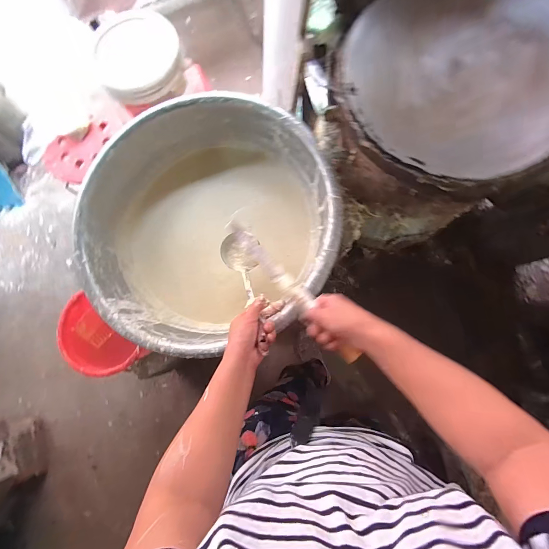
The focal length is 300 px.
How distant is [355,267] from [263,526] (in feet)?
3.53

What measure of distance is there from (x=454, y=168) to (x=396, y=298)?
0.93 m

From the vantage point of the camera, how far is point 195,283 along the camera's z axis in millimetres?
780

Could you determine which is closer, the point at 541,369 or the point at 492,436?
the point at 492,436

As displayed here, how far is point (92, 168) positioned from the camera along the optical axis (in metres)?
0.69

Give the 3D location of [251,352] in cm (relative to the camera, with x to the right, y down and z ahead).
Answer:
(-3.6, 12.2, 47.1)

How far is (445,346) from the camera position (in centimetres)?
129.4

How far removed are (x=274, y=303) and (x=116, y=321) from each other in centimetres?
33.1

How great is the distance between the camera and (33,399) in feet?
4.34

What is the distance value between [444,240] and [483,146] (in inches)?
36.72

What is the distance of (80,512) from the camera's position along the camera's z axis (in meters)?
1.24

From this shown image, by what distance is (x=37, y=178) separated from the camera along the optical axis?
1.50 m

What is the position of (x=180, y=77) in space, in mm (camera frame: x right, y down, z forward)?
(-252, -530, 806)

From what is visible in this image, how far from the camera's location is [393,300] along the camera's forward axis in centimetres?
131.1

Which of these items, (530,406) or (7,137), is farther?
(7,137)

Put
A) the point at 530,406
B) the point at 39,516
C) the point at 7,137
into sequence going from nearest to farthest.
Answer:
the point at 530,406 → the point at 39,516 → the point at 7,137

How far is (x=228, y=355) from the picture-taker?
0.46 m

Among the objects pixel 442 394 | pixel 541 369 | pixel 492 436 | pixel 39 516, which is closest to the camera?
pixel 492 436

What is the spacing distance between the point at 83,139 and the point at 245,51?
3.712 feet

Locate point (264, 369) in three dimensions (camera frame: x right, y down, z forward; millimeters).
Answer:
(-42, 408, 1285)

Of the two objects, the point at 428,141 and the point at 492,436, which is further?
the point at 428,141

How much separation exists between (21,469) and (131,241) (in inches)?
44.85

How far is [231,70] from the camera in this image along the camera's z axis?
173.0 centimetres
